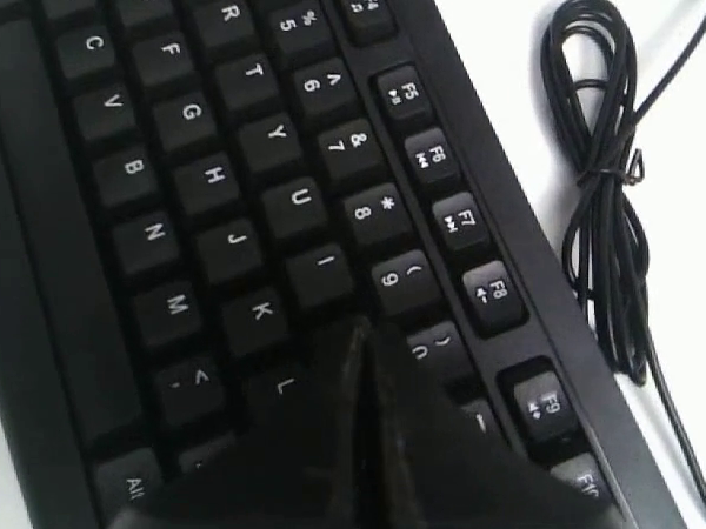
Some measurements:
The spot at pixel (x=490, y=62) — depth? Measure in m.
Estimated at 0.176 meters.
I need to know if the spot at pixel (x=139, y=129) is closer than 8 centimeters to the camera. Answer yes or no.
no
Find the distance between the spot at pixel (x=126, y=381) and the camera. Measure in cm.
Its depth is about 13.8 centimeters.
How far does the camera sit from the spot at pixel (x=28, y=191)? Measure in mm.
The depth is 149 millimeters.
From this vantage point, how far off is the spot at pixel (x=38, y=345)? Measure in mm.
It's about 143 millimeters away.
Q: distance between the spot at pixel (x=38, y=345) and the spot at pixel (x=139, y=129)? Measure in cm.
They're about 5.8 centimeters apart.
